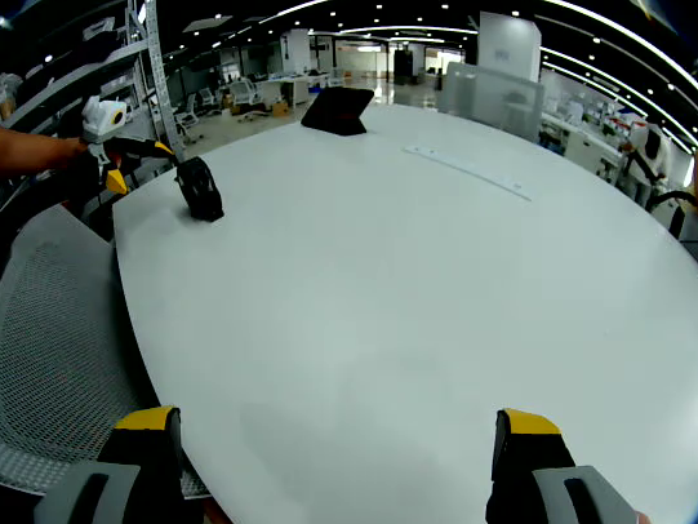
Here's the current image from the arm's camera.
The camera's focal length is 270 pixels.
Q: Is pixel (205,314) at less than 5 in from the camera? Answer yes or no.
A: No
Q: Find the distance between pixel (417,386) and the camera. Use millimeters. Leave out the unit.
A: 186
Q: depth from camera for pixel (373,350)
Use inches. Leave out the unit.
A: 8.3
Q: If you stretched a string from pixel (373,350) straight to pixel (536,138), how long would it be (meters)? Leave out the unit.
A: 1.144
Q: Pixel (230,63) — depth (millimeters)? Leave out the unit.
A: 4257
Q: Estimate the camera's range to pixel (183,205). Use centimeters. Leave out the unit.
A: 41.0
